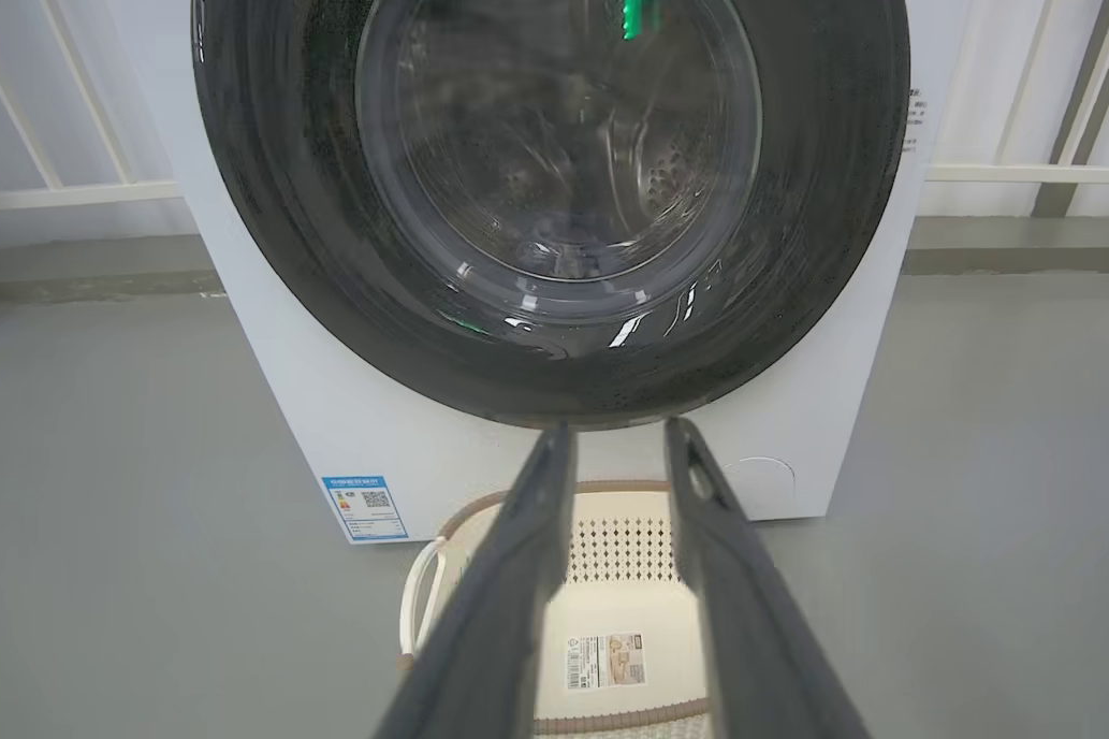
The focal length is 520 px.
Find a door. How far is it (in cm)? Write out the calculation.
Location: (273, 180)
Edges: (231, 198), (887, 198)
Size in pixels = 887 − 231 = 656 px
True size ≈ 43.6 cm
Depth = focal length × true size / size in pixels = 520 × 43.6 / 656 = 34.6 cm
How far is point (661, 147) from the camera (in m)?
0.401
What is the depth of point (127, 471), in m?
0.730
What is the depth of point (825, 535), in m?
0.619
